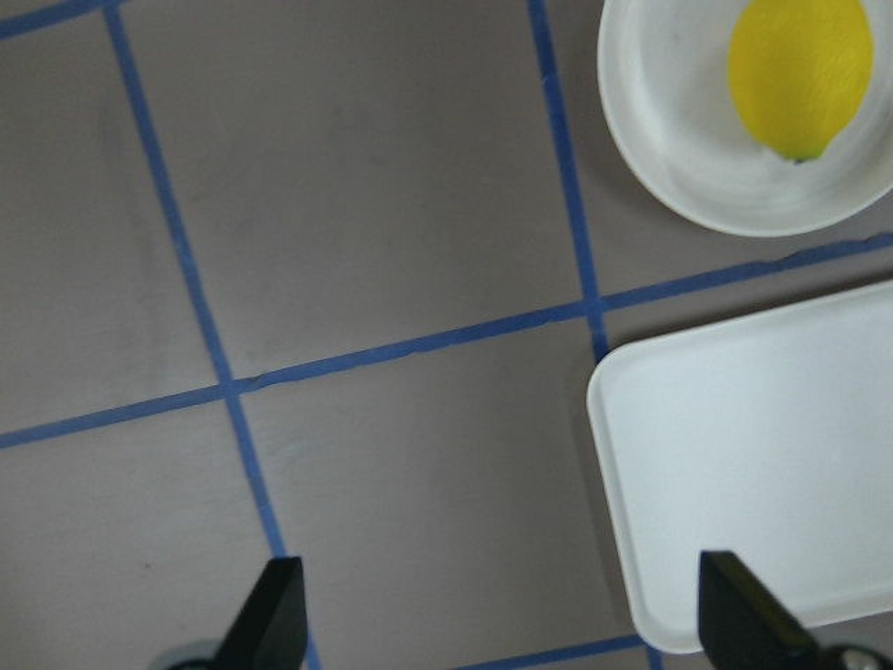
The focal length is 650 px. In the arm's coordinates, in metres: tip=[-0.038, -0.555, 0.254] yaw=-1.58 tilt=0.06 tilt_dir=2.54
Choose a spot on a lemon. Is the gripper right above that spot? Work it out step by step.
Lemon: pixel (798, 70)
Going straight down, the gripper lands at: (481, 362)
Error right in the image: about 0.154 m
Error up in the image: about 0.155 m
Image right, in the arm's axes = (cos(yaw), sin(yaw)) = (cos(-1.58), sin(-1.58)) = (-0.009, -1.000)
Image up, in the arm's axes = (-sin(yaw), cos(yaw)) = (1.000, -0.009)
Move = error right * image right + error up * image up = 0.154 * (-0.009, -1.000) + 0.155 * (1.000, -0.009) = (0.154, -0.155) m
New position = tip + move = (-0.038, -0.555) + (0.154, -0.155) = (0.116, -0.710) m
Distance to move = sqrt(0.154^2 + (-0.155)^2) = 0.218 m
Lined up (within 0.02 m)? 0.218 >= 0.02, so no
